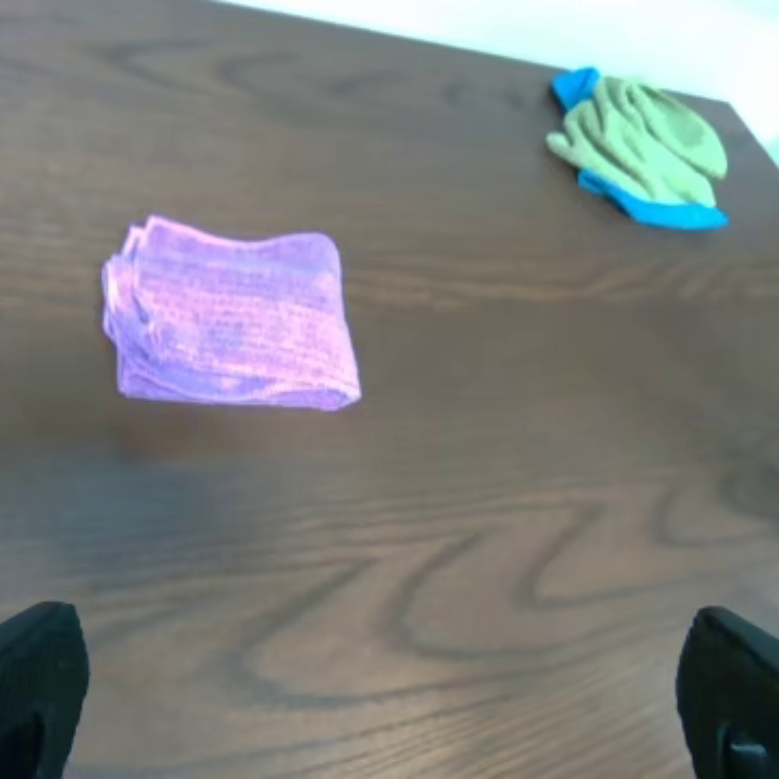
**Question:** Give the horizontal offset in the image from the fingertips to the lilac cloth at (x=223, y=323).
**Answer:** left by 0.087 meters

**Question:** How far off is the lilac cloth at (x=223, y=323) from whoever took this picture?
**Answer:** approximately 0.405 meters

